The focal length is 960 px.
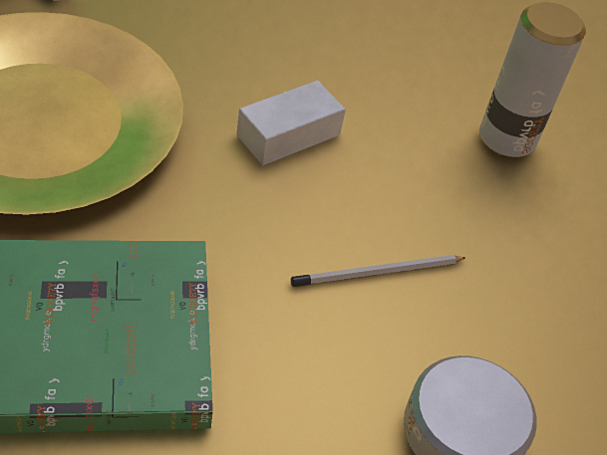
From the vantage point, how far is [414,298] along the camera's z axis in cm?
74.0

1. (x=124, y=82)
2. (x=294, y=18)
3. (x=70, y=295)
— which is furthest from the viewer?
(x=294, y=18)

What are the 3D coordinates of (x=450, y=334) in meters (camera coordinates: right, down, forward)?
(0.110, 0.080, 0.722)

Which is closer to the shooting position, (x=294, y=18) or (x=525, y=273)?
(x=525, y=273)

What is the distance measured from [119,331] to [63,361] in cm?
4.4

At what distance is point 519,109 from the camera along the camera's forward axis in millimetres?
811

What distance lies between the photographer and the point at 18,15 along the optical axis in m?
0.868

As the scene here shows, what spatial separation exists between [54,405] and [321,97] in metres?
0.358

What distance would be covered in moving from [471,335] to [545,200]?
0.549 ft

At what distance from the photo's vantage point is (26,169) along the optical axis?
77.0 centimetres

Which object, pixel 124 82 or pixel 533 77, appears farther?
pixel 124 82

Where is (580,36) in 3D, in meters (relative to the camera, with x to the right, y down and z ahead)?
(0.219, -0.151, 0.765)

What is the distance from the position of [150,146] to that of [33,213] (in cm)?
11.7

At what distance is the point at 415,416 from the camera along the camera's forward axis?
0.636 meters

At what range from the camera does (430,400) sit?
25.22 inches

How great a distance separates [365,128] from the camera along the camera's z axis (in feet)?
2.815

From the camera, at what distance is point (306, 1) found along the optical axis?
970 mm
